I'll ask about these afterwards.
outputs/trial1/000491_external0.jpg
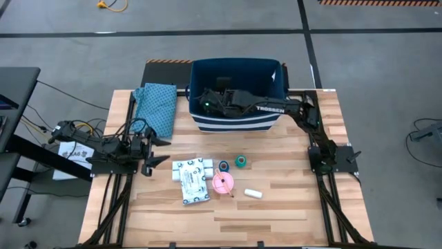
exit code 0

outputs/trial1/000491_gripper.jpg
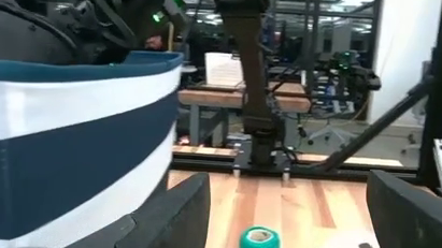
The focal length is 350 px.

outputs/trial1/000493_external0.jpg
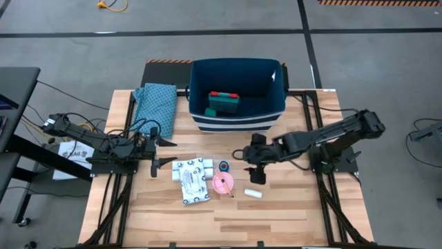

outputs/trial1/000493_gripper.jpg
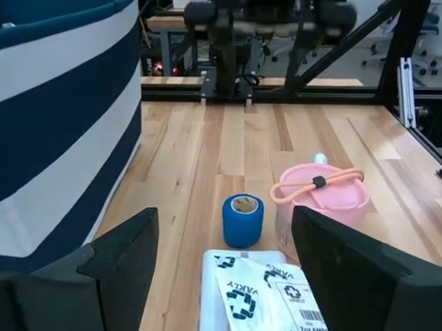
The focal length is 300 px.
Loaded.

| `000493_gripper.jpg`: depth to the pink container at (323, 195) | 31.0 cm |
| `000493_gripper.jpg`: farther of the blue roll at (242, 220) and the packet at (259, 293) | the blue roll |
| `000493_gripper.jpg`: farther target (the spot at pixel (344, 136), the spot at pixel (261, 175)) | the spot at pixel (344, 136) |
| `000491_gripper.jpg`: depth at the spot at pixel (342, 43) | 453.4 cm |
